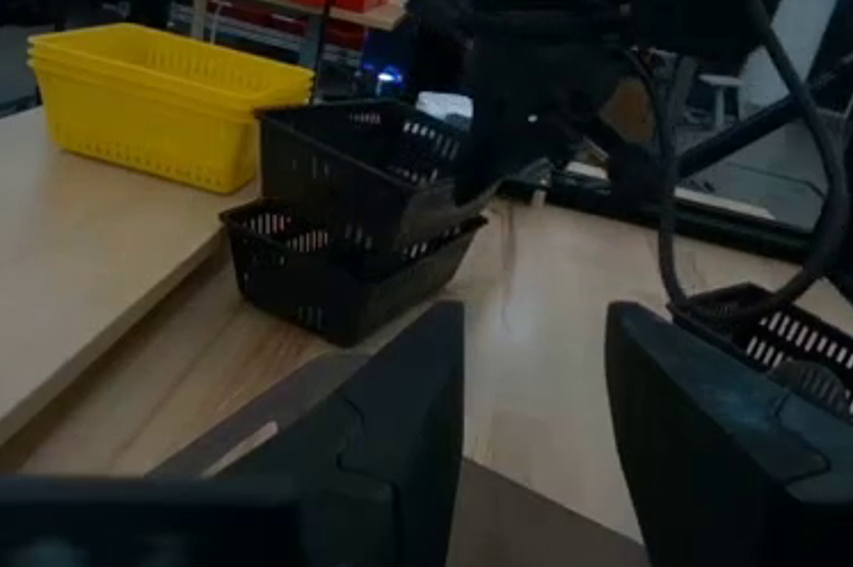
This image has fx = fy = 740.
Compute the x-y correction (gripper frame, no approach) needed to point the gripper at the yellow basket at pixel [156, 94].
Left by 21.3 cm and down by 3.3 cm

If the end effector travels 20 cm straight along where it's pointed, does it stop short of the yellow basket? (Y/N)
Y

